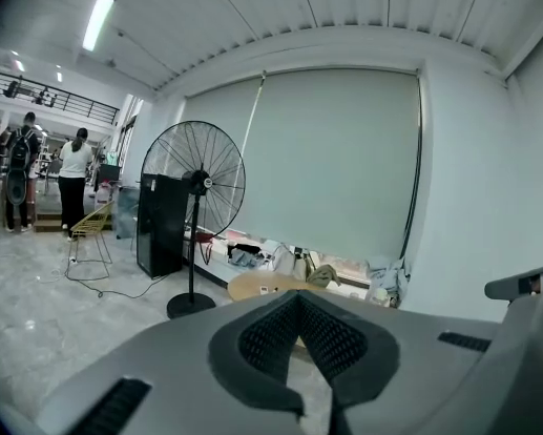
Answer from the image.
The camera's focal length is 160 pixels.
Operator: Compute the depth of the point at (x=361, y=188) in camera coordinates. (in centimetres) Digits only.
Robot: 119.2
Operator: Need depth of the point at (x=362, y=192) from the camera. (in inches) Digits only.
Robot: 46.9
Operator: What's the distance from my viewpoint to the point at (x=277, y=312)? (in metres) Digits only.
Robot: 0.085
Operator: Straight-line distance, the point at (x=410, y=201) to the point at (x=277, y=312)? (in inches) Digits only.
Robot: 58.2
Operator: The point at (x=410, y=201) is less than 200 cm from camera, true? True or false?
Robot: True.
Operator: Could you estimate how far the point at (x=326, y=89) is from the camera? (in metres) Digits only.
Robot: 1.262
